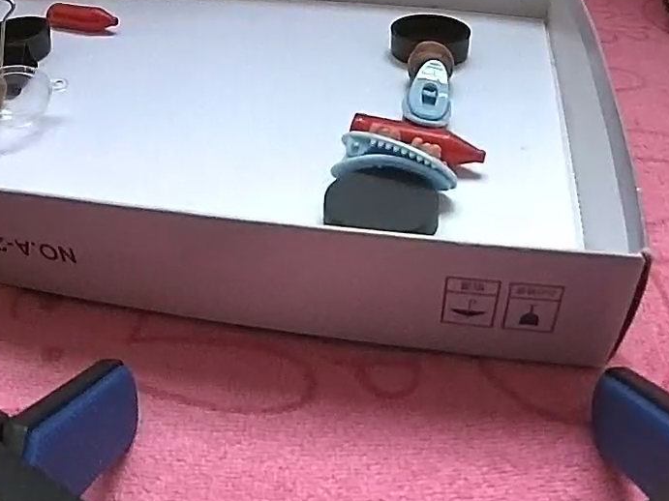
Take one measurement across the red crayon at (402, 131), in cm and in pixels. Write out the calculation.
Physical size ≈ 4.5 cm
Opposite edges: (354, 114), (484, 160)
Size in pixels = √((484 − 354)² + (160 − 114)²) = 138 px
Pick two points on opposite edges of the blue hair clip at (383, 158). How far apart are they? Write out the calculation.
Physical size ≈ 3.2 cm
Opposite edges: (345, 153), (448, 167)
Size in pixels = √((448 − 345)² + (167 − 153)²) = 104 px
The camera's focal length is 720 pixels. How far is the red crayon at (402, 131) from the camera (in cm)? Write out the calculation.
Depth = focal length × physical size / size in pixels = 720 × 4.5 / 138 = 23.5 cm
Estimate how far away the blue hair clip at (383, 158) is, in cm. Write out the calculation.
Depth = focal length × physical size / size in pixels = 720 × 3.2 / 104 = 22.2 cm
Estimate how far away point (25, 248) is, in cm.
16.9
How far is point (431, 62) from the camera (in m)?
0.264
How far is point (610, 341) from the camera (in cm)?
16.0
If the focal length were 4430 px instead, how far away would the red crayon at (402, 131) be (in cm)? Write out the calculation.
Depth = focal length × physical size / size in pixels = 4430 × 4.5 / 138 = 144.5 cm
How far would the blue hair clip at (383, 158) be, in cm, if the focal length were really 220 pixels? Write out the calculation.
Depth = focal length × physical size / size in pixels = 220 × 3.2 / 104 = 6.8 cm
